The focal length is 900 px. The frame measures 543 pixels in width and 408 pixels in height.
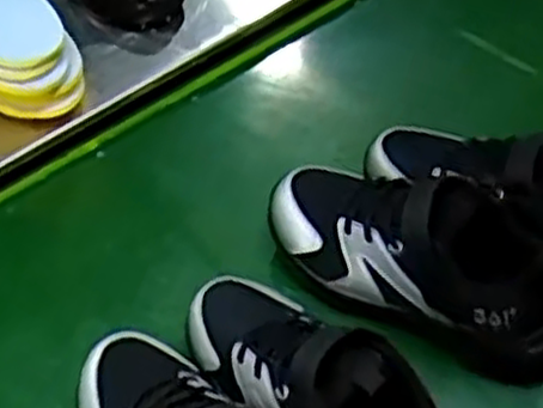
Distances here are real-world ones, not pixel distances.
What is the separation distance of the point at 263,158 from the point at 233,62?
0.368 ft

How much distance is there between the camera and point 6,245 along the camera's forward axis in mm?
667

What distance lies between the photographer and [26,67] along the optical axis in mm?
684

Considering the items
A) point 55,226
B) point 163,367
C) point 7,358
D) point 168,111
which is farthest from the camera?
point 168,111

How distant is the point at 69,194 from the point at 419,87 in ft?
1.069

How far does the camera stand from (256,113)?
752 mm

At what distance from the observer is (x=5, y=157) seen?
750mm

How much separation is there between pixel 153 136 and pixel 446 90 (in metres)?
0.268

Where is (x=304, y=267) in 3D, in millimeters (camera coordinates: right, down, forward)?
(23, 44, 632)

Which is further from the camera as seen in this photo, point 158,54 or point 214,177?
point 158,54

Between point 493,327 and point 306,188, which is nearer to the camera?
point 493,327

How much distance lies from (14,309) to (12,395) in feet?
0.220

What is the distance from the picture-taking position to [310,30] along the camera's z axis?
2.789 ft

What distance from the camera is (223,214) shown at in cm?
71.6

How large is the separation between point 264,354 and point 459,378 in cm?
14.6

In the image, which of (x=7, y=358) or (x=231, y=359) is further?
(x=7, y=358)

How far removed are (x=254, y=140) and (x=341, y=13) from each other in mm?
196

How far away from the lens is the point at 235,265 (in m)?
0.671

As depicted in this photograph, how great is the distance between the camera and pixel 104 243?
689 millimetres

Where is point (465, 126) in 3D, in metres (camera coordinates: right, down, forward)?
(0.182, -0.073, 0.855)

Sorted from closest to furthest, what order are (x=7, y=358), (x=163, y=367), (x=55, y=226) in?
(x=163, y=367) < (x=7, y=358) < (x=55, y=226)

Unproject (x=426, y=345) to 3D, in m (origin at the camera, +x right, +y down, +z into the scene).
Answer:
(0.101, 0.092, 0.603)

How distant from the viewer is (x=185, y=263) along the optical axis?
2.237 ft
